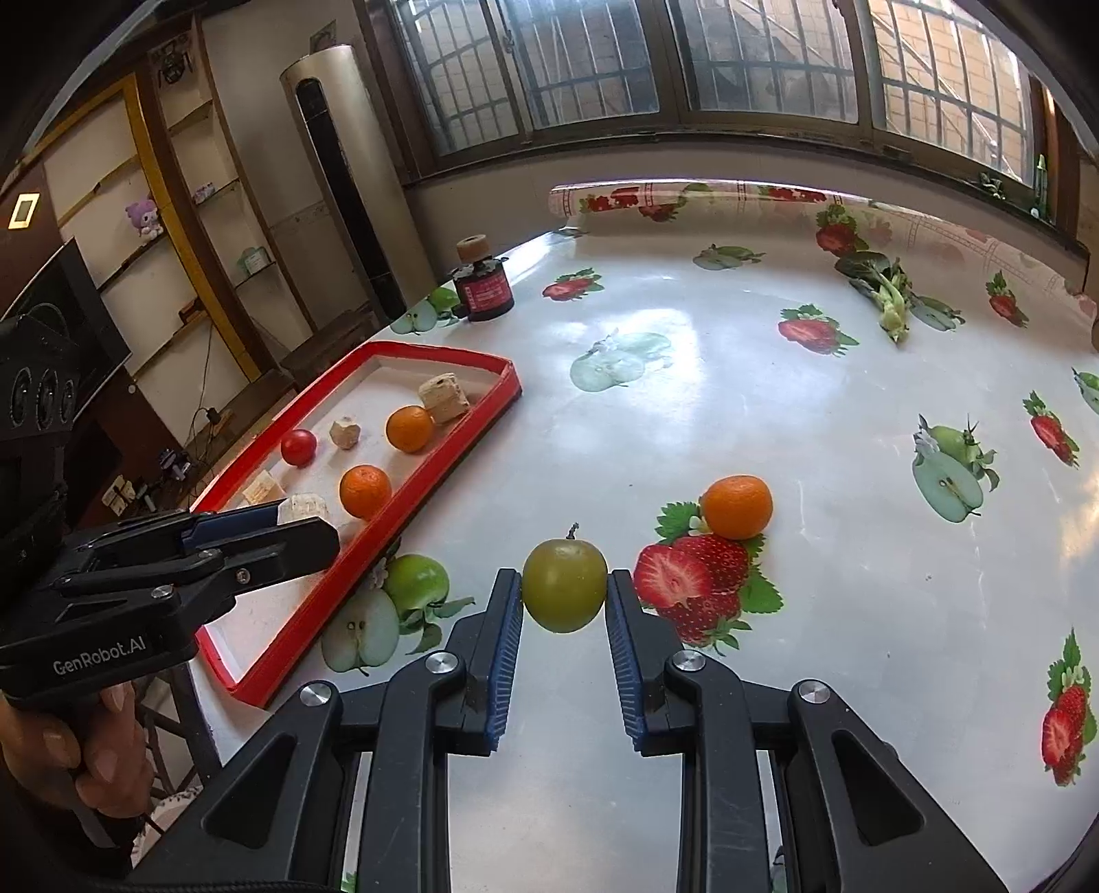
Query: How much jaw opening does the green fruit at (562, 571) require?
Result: 28 mm
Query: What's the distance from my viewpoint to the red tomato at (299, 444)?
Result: 308 mm
